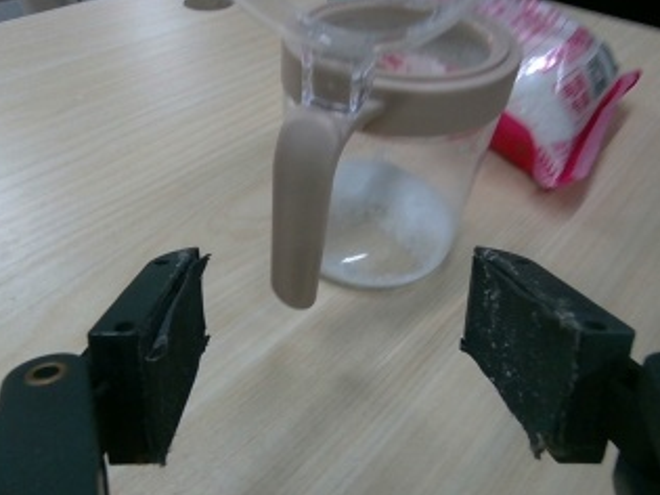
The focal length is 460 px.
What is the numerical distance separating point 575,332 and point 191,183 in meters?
0.204

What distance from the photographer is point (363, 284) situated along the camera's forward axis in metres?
0.192

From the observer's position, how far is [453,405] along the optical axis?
0.162 metres

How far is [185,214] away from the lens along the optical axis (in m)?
0.219

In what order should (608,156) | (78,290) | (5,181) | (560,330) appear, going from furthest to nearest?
1. (608,156)
2. (5,181)
3. (78,290)
4. (560,330)

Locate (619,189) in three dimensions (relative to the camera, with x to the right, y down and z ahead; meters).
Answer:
(0.158, -0.032, 0.260)

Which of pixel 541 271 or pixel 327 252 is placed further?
pixel 327 252

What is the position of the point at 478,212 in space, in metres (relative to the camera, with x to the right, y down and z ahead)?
(0.075, -0.018, 0.236)

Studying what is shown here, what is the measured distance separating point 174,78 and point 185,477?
0.271m

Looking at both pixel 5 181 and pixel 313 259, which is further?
pixel 5 181

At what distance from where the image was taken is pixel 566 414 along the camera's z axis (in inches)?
2.90

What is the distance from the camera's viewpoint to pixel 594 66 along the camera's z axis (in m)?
0.257

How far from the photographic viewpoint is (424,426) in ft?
0.512

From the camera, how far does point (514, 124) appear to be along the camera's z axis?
0.808ft

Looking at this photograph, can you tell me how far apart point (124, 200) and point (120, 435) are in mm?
178

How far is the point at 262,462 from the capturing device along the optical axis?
143 mm

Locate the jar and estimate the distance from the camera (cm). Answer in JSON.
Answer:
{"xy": [401, 191], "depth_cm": 16.0}

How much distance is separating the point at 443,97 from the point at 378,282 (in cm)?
8.6
